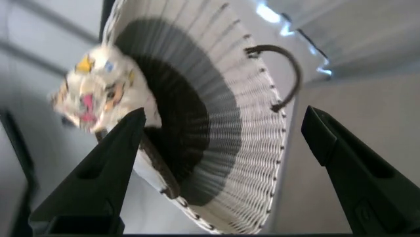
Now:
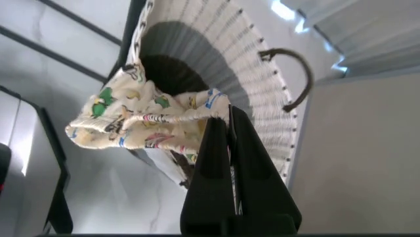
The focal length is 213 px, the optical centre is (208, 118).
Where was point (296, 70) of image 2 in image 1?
[284, 70]
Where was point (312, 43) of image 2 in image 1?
[298, 46]
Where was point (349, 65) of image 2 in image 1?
[334, 68]
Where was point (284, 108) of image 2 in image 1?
[272, 108]
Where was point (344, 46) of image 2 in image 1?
[329, 49]
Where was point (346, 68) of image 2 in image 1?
[331, 71]
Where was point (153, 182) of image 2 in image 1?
[136, 190]
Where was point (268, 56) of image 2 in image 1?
[255, 53]
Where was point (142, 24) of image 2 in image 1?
[116, 14]
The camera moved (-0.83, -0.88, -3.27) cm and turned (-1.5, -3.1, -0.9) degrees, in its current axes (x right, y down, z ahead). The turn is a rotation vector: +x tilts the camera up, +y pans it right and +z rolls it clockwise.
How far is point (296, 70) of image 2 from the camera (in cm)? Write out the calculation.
Same point in image 1: (284, 70)
Lens distortion: small
Corrected for the turn = (284, 70) rotated by (1.5, 3.1, 0.9) degrees = (299, 64)
Shift in y = 64 - 70 = -6 px, too small to triangulate
Depth: about 115.2 cm
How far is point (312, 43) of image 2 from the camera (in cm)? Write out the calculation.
Same point in image 1: (298, 46)
Lens distortion: small
Corrected for the turn = (298, 46) rotated by (1.5, 3.1, 0.9) degrees = (314, 39)
Shift in y = 39 - 43 = -4 px, too small to triangulate
Depth: about 121.6 cm
